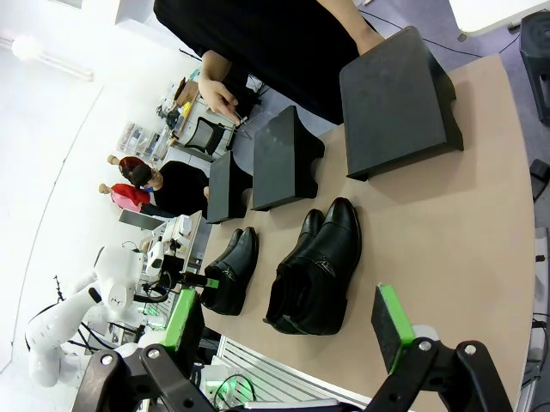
How far into the scene is pixel [118, 61], counting from the camera? Roughly is fine.
474 centimeters
What margin of depth does pixel [106, 217] have over pixel [237, 346]? Roughly is fine.
392 centimeters
Please determine how far apart pixel [118, 61] and pixel [149, 269] are. Roughly is fine.
560 centimeters
Tell me how far into the scene pixel [483, 183] sits, measured from the camera. Roughly is fine.
39 centimeters
Looking at this photo, would you say pixel [149, 269] is nearer to the camera than pixel [506, 83]? Answer yes or no.
no
In this picture, how far from the camera is pixel [503, 107]? Roughly is fine.
38 centimeters
